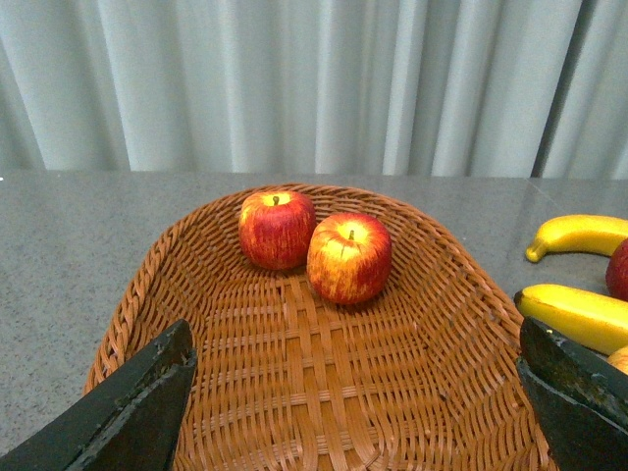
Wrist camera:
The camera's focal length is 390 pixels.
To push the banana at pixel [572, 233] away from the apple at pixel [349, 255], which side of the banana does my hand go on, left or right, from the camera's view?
left
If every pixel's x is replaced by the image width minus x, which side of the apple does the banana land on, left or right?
left
